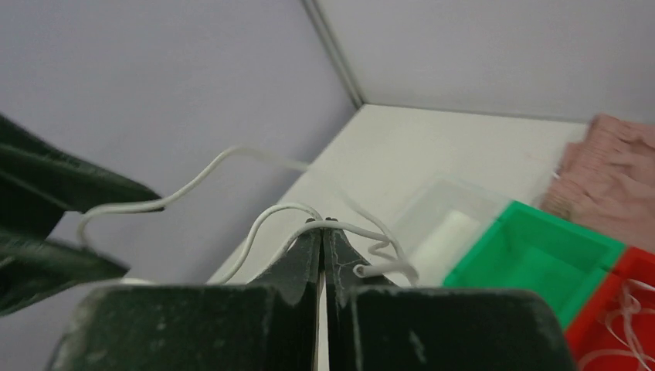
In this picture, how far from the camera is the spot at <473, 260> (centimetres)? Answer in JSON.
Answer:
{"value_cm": 40}
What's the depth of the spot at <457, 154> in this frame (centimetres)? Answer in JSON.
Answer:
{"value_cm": 63}
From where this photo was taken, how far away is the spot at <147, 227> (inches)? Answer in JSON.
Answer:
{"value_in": 26}
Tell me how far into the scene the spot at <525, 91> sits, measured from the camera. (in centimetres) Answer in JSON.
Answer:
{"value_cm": 59}
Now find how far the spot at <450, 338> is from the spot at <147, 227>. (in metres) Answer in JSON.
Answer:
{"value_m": 0.73}
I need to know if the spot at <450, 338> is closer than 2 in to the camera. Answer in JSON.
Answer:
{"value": true}
